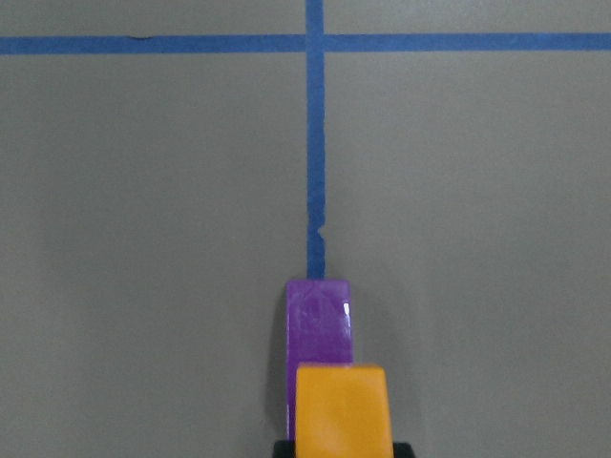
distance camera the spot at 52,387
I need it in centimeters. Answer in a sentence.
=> The spot at 52,387 has a depth from the camera of 23.2cm.
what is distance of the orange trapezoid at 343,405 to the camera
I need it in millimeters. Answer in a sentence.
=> Seen from the camera, the orange trapezoid at 343,405 lies at a depth of 152mm.
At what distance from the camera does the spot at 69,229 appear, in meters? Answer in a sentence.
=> In camera coordinates, the spot at 69,229 has a depth of 0.236m.
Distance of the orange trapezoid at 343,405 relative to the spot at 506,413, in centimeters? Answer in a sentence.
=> The estimated distance from the orange trapezoid at 343,405 to the spot at 506,413 is 12.7cm.
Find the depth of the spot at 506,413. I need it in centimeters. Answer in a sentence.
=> In camera coordinates, the spot at 506,413 has a depth of 23.2cm.
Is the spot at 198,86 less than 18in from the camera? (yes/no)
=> Yes
